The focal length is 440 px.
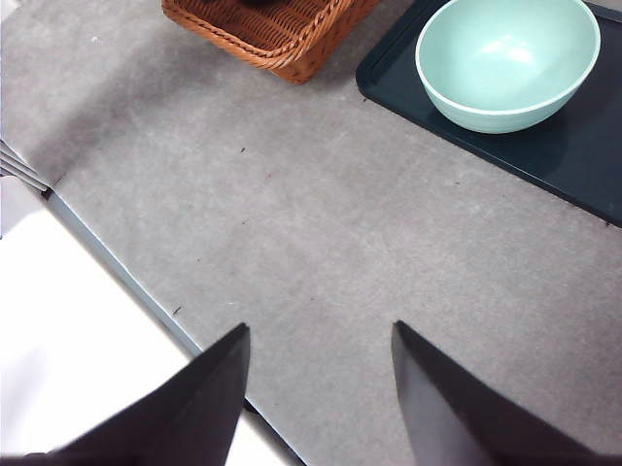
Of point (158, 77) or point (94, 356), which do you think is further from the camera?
point (158, 77)

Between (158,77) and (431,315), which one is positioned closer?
(431,315)

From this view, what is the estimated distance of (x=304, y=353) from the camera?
0.32 metres

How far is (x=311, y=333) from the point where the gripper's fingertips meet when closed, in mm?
208

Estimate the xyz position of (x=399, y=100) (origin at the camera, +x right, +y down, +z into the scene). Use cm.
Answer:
(7.0, -11.4, 38.1)

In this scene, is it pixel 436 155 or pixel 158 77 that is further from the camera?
pixel 158 77

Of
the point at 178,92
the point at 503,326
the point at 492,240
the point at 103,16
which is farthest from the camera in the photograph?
the point at 103,16

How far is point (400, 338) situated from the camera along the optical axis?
0.11 metres

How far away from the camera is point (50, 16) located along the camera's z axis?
0.60m

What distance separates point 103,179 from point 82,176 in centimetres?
2.9

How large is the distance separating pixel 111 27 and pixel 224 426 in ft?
1.94

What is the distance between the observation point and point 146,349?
359 mm

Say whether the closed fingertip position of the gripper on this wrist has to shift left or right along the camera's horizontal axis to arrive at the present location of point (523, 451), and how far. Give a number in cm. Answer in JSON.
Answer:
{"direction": "right", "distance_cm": 3.0}

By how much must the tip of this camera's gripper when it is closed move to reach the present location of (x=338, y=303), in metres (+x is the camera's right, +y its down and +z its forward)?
(0.014, 0.024, 0.206)

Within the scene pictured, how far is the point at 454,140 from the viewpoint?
35.4cm

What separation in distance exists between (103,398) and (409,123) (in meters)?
0.34

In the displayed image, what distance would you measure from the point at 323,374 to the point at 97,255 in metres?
0.25

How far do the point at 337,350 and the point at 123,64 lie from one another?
1.378 feet

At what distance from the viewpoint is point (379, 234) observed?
1.120ft

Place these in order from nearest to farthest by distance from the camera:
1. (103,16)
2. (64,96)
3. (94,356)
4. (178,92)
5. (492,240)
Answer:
(492,240), (94,356), (178,92), (64,96), (103,16)

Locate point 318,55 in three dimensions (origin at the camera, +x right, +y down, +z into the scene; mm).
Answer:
(-1, -161, 402)

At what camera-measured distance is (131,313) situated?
1.240 ft

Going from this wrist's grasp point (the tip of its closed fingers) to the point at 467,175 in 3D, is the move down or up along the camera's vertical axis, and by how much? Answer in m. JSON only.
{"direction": "up", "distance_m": 0.074}

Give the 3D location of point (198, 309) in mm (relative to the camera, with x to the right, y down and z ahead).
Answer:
(-99, 64, 360)

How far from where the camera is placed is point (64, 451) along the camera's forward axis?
0.223 ft

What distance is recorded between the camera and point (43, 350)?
0.39 m

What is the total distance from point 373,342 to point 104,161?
33.8 centimetres
